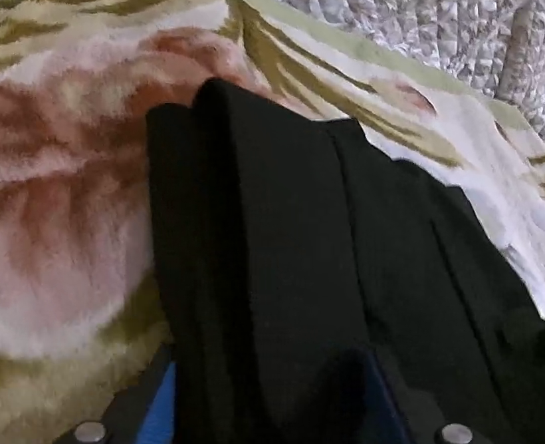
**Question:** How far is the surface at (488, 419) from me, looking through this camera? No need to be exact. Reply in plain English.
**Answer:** About 14 cm.

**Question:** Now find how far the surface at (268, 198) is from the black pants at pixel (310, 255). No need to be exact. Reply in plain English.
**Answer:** It comes to 2 cm.

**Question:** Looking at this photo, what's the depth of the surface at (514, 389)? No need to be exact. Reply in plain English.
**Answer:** 15 cm or so.

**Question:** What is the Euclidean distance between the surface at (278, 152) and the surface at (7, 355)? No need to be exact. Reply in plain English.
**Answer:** Estimated: 11 cm.

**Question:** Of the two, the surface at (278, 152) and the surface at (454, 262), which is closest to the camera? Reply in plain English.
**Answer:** The surface at (278, 152) is closer.

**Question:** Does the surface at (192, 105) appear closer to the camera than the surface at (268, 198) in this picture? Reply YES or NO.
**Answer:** NO.

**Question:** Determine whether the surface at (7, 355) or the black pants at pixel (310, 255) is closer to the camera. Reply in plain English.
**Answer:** That's the surface at (7, 355).

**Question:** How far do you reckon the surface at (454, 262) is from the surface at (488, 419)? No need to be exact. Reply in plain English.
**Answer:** ~8 cm

